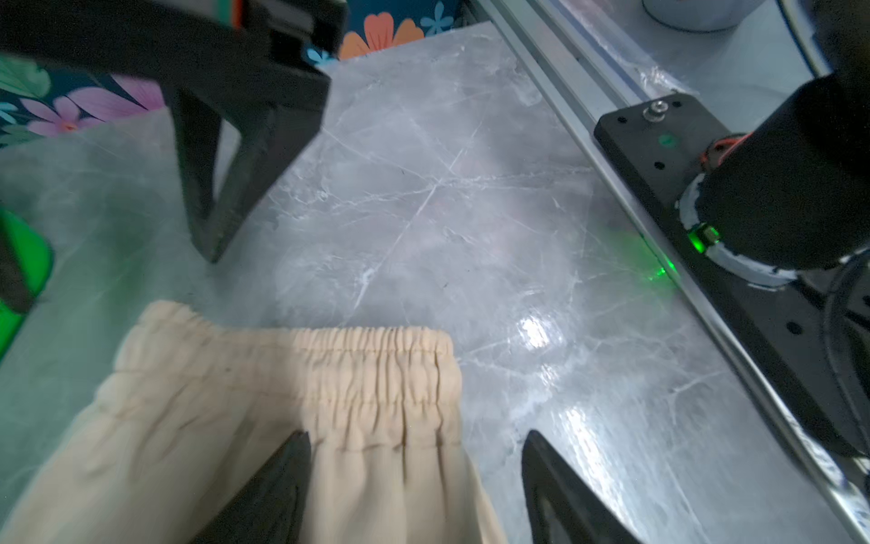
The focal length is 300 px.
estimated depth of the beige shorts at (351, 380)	12.3 cm
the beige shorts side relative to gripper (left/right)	left
